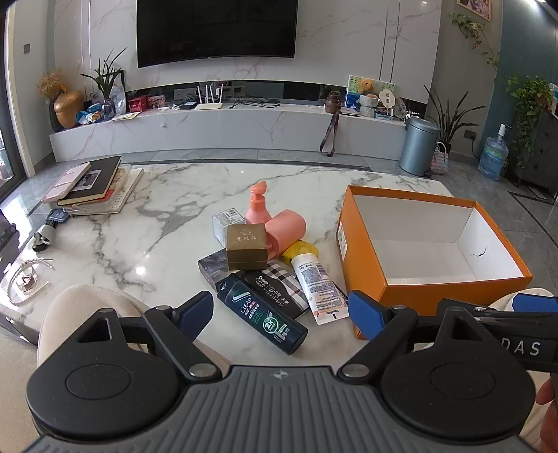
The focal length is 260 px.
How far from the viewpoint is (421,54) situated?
151.6 centimetres

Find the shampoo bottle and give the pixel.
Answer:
(262, 309)

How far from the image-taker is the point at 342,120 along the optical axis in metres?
1.714

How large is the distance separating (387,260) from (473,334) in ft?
1.296

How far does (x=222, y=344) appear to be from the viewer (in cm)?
31.0

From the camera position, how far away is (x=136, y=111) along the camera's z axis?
1.734 meters

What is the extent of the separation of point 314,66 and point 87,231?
6.130 feet

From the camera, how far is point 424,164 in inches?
65.42

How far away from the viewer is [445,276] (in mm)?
413

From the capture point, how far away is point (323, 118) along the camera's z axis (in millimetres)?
1713

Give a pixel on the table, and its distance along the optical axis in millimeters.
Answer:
(139, 208), 531 millimeters

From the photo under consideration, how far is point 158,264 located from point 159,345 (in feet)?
1.242

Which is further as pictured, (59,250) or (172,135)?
(172,135)

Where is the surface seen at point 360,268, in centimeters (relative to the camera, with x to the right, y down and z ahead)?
(10.6, 4.8, 33.0)

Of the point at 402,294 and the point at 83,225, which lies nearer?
the point at 402,294

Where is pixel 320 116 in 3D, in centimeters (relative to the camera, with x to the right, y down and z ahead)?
(28.5, -82.0, 170.0)

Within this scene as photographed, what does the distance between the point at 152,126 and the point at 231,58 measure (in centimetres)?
78.7

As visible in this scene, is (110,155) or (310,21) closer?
(310,21)

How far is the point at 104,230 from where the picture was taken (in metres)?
0.469
